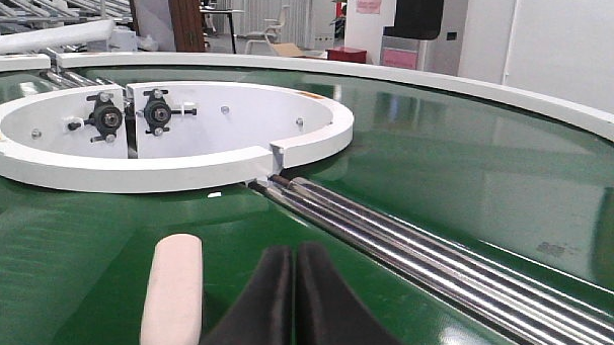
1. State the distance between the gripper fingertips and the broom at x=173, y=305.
Roughly 23.0 cm
